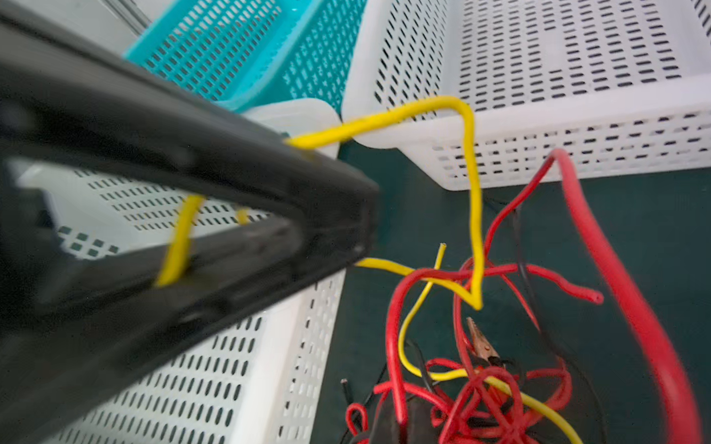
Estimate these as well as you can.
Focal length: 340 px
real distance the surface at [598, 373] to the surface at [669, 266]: 0.075 metres.
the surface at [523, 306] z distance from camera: 0.203 metres.
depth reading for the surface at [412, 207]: 0.280 metres.
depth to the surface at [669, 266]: 0.175 metres.
